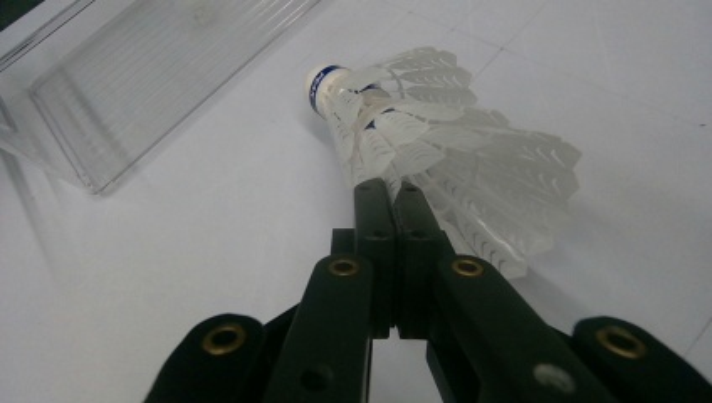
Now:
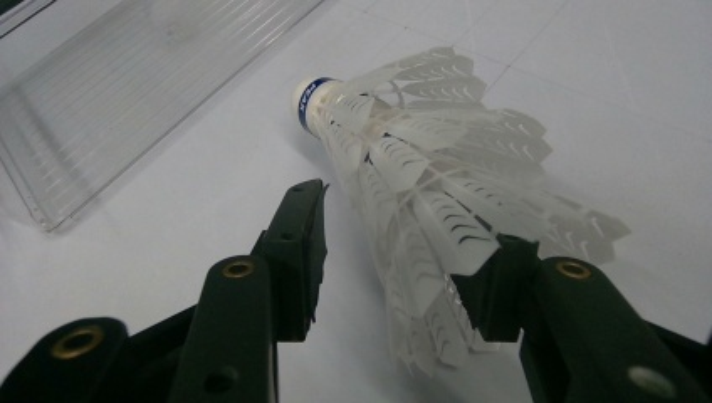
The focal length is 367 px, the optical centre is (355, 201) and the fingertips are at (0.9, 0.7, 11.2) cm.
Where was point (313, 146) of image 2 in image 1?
[321, 127]
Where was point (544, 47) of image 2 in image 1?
[537, 31]
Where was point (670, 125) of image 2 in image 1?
[644, 103]
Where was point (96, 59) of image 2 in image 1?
[130, 42]
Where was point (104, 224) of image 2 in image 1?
[142, 187]
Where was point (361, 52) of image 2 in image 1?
[369, 36]
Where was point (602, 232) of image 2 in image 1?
[559, 191]
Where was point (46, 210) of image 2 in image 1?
[92, 176]
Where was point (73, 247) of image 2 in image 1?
[116, 207]
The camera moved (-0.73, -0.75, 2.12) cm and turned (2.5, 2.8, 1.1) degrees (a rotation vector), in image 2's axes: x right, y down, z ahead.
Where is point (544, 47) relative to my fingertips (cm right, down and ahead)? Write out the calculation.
Same point in image 1: (537, 31)
Lens distortion: small
Corrected for the turn = (537, 31) rotated by (-2.5, -2.8, -1.1) degrees = (509, 50)
Shift in x = 509 − 544 = -35 px
Pixels from centre = 509 − 355 = 154 px
Depth = (focal length × move right − pixels from centre × move ahead) ÷ shift = (367 × (-0.73) − 154 × 2.12) ÷ (-35) = (-267.91 − 326.48) ÷ (-35) = -594.39 ÷ (-35) = 17.0 cm
Right of the camera ≈ 8.9 cm
Down from the camera ≈ -7.2 cm
Offset = (right, down, depth) − fingertips = (8.9, -7.2, 17.0) − (0.9, 0.7, 11.2) = (8.0, -7.9, 5.8) cm
If I closed now, would that point be between the fingertips? no
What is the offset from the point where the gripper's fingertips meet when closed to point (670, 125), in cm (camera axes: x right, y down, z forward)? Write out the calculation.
Same point in image 1: (644, 103)
Lens distortion: small
Corrected for the turn = (644, 103) rotated by (-2.5, -2.8, -1.1) degrees = (611, 118)
Shift in x = 611 − 670 = -59 px
Pixels from centre = 611 − 355 = 256 px
Depth = (focal length × move right − pixels from centre × move ahead) ÷ shift = (367 × (-0.73) − 256 × 2.12) ÷ (-59) = (-267.91 − 542.72) ÷ (-59) = -810.63 ÷ (-59) = 13.7 cm
Right of the camera ≈ 11.9 cm
Down from the camera ≈ -2.9 cm
Offset = (right, down, depth) − fingertips = (11.9, -2.9, 13.7) − (0.9, 0.7, 11.2) = (11.0, -3.6, 2.5) cm
If I closed now, would that point be between the fingertips? no
